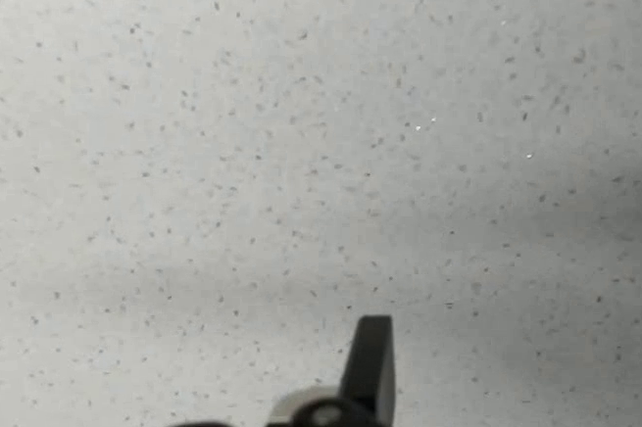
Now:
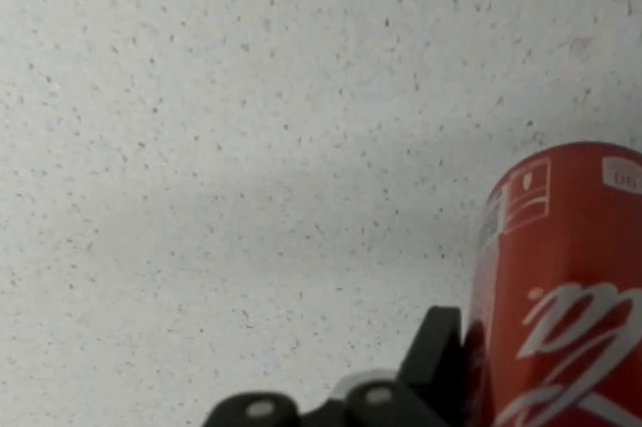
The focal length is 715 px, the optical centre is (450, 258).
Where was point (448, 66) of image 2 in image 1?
out of view
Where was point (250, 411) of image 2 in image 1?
on the gripper
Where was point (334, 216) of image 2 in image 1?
out of view
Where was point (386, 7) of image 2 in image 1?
[602, 284]
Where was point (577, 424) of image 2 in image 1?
moved
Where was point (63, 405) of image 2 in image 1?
out of view
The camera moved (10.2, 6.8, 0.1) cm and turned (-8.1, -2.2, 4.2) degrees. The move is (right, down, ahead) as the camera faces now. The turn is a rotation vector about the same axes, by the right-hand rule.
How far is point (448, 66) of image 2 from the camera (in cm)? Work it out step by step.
Match in image 1: out of view, so can't triangulate
Depth by eye ≈ 30.7 cm
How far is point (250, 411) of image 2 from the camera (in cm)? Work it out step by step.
Match in image 1: it moves with the camera, so can't triangulate
Depth by eye ≈ 11.5 cm
